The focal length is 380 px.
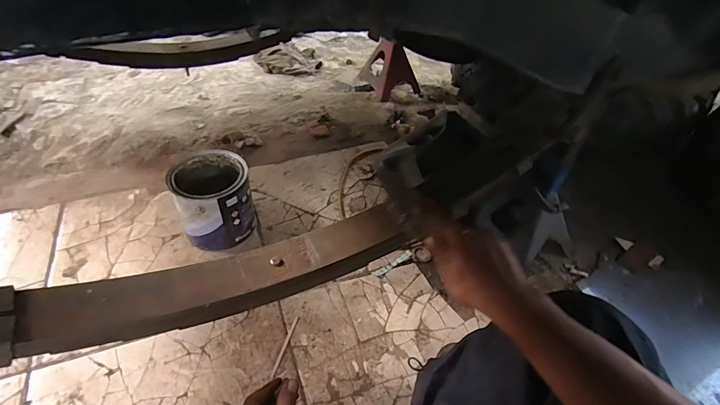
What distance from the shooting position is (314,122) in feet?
3.477

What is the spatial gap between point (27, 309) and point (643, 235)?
1.071 meters

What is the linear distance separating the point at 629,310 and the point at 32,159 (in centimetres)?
135.2

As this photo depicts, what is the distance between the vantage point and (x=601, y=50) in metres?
0.463

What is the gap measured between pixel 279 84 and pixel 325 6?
40.48 inches

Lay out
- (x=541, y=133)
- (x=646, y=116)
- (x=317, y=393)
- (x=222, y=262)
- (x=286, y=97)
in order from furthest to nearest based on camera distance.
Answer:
(x=286, y=97) > (x=646, y=116) > (x=317, y=393) > (x=541, y=133) > (x=222, y=262)

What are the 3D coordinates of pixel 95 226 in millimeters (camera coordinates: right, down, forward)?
(-545, 50, 776)

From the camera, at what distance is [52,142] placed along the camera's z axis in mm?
922

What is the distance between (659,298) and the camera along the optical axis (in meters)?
0.730

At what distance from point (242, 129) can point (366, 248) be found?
67.1 cm

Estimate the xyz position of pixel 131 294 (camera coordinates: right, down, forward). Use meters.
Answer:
(-0.245, 0.099, 0.403)

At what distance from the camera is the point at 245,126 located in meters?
1.034

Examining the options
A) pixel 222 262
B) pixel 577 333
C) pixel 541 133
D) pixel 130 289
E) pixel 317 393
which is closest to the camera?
pixel 577 333

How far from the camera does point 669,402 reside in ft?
0.976

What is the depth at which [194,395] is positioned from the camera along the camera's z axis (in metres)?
0.586

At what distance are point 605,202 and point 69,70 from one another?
5.080 ft

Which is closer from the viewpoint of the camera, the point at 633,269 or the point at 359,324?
the point at 359,324

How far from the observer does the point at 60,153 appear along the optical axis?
2.949ft

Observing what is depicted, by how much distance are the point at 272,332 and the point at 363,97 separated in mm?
767

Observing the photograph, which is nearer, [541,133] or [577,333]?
[577,333]

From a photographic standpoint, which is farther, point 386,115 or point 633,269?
point 386,115

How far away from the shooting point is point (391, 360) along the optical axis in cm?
64.3

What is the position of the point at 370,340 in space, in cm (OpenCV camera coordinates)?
(1.8, 24.5, 66.8)
